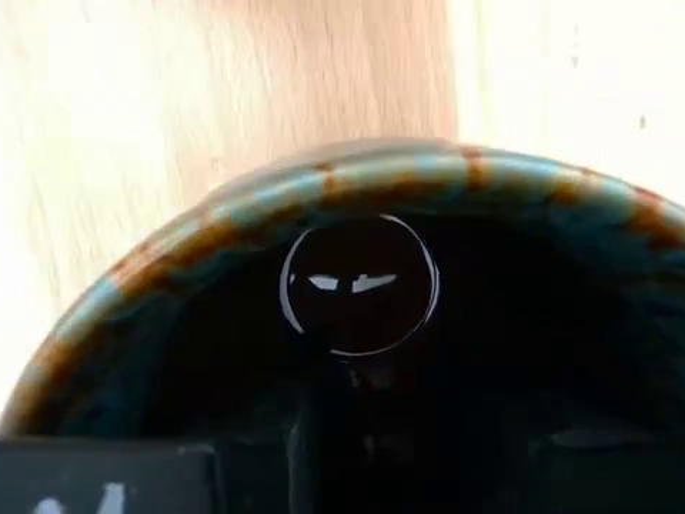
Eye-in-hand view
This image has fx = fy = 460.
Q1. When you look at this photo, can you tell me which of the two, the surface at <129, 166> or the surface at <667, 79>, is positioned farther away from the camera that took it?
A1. surface at <667, 79>

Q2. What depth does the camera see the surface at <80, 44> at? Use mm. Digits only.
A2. 142

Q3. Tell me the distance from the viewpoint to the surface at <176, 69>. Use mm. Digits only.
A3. 145

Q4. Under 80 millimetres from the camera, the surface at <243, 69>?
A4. No.

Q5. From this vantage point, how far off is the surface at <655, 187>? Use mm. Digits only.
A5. 310

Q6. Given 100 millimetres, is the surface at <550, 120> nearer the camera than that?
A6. No.

